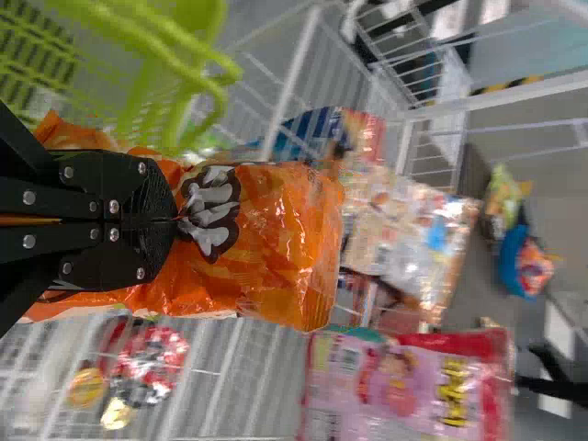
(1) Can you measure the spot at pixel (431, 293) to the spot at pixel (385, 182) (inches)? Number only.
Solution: 6
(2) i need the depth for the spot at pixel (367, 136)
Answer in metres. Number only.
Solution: 0.55
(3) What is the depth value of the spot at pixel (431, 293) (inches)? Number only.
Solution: 17
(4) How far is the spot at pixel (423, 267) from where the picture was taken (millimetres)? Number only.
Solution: 424
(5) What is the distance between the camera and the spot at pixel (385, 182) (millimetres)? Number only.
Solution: 436
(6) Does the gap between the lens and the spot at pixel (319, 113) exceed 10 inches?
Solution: yep
